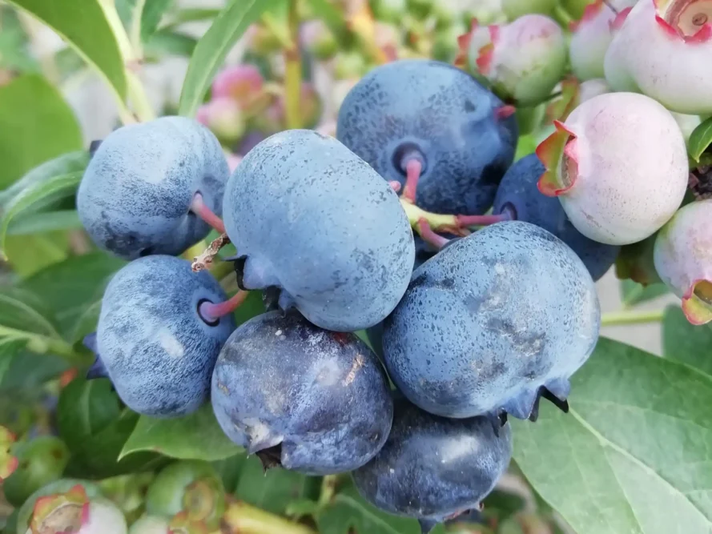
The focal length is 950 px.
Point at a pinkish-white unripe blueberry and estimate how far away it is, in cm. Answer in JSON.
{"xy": [617, 166], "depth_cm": 7.1}
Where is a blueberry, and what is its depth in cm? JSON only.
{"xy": [493, 325], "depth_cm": 6.9}
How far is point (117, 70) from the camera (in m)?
0.094
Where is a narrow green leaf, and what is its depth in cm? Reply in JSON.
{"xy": [181, 437], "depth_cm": 8.4}
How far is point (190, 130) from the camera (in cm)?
8.0
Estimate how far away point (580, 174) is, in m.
0.072
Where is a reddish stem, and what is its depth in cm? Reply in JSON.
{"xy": [481, 219], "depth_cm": 7.9}
